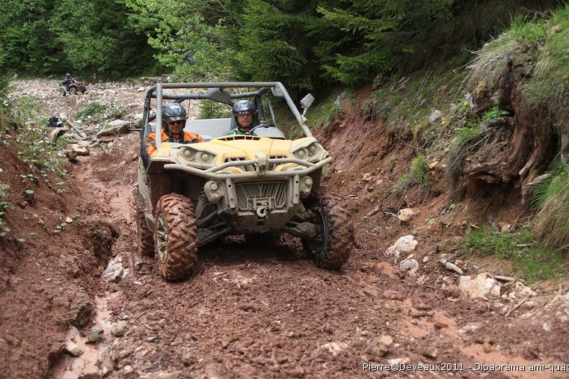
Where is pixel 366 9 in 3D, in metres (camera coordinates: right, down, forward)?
(1.26, -2.77, 8.89)

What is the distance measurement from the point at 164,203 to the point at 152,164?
0.47 meters

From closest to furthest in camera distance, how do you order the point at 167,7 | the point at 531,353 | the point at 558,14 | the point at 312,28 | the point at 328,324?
the point at 531,353
the point at 328,324
the point at 558,14
the point at 312,28
the point at 167,7

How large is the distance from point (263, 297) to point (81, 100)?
23.8m

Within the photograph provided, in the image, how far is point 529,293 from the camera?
4784 mm

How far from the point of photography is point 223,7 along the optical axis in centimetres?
1581

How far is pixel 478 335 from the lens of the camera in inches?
177

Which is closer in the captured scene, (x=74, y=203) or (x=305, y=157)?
(x=305, y=157)

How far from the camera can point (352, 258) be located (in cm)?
696

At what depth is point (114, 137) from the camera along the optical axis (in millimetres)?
18023

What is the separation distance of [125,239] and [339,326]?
4.58 m

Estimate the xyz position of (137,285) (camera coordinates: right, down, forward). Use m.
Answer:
(-1.54, 1.01, 6.11)

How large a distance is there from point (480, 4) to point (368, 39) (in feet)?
7.33

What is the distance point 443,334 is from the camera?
15.2ft

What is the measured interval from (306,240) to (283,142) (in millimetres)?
1150

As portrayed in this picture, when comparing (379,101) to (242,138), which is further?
(379,101)

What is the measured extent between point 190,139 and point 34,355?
142 inches

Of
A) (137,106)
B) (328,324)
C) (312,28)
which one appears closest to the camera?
(328,324)

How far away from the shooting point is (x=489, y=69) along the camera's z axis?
626cm

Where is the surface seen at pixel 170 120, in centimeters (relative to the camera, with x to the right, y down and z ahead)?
(-136, -82, 690)

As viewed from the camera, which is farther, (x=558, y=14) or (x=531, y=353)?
(x=558, y=14)

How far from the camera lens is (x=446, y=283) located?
5.69 metres

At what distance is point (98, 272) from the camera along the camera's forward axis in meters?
6.81
